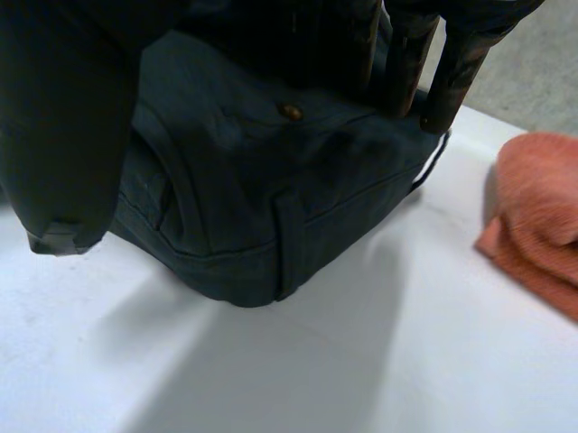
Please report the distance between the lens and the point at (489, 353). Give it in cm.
17.6 centimetres
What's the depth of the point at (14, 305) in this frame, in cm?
13.5 centimetres
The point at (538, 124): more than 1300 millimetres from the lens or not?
no
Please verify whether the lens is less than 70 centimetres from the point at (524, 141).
yes
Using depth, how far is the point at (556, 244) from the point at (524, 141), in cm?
13.6 centimetres
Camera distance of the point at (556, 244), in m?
0.211 metres
